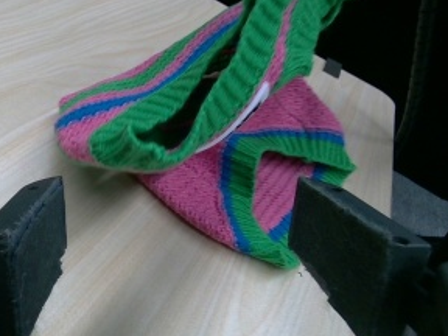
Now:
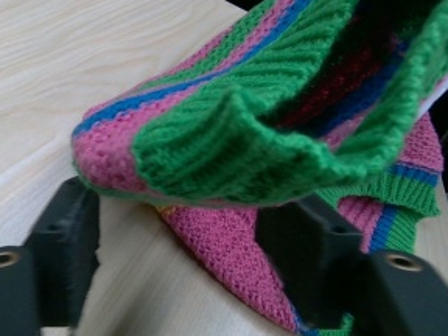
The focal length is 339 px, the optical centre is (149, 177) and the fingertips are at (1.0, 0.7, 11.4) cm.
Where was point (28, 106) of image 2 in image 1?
[44, 80]
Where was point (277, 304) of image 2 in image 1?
[220, 224]
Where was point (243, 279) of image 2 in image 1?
[194, 208]
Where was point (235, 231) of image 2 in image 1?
[187, 177]
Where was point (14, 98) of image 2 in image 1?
[33, 73]
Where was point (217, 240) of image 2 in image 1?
[173, 183]
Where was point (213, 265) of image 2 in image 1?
[171, 198]
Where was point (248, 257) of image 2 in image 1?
[197, 194]
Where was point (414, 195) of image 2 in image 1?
[331, 153]
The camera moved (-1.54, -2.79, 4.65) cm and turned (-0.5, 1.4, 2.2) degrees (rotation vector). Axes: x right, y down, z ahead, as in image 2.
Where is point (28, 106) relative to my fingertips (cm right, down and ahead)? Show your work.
In image 1: (44, 80)
Lens distortion: small
Without the rotation = (44, 80) rotated by (0.5, -1.4, -2.2) degrees = (31, 80)
Shift in y = 80 − 106 = -26 px
Pixels from centre = 80 − 177 = -97 px
Depth = (focal length × move down − pixels from centre × move ahead) / shift = (339 × (-2.79) − (-97) × 4.65) / (-26) = (-945.81 − (-451.05)) / (-26) = -494.76 / (-26) = 19.0 cm
Right of the camera = (x − centre x) × depth / focal length = (28 − 149) × 19.0 / 339 = -6.8 cm
Down from the camera = (y − centre y) × depth / focal length = (106 − 177) × 19.0 / 339 = -4.0 cm
From the fingertips = (right, down, depth) − fingertips = (-6.8, -4.0, 19.0) − (1.0, 0.7, 11.4) = (-7.8, -4.7, 7.6) cm
Would the fingertips close on that exact spot? no
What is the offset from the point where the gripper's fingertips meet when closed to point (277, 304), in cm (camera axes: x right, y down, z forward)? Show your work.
In image 1: (220, 224)
Lens distortion: small
Without the rotation = (220, 224) rotated by (0.5, -1.4, -2.2) degrees = (213, 218)
Shift in y = 218 − 304 = -86 px
Pixels from centre = 218 − 177 = 41 px
Depth = (focal length × move down − pixels from centre × move ahead) / shift = (339 × (-2.79) − 41 × 4.65) / (-86) = (-945.81 − 190.65) / (-86) = -1136.46 / (-86) = 13.2 cm
Right of the camera = (x − centre x) × depth / focal length = (277 − 149) × 13.2 / 339 = 5.0 cm
Down from the camera = (y − centre y) × depth / focal length = (304 − 177) × 13.2 / 339 = 4.9 cm
From the fingertips = (right, down, depth) − fingertips = (5.0, 4.9, 13.2) − (1.0, 0.7, 11.4) = (4.0, 4.2, 1.8) cm
Would the fingertips close on that exact spot? no
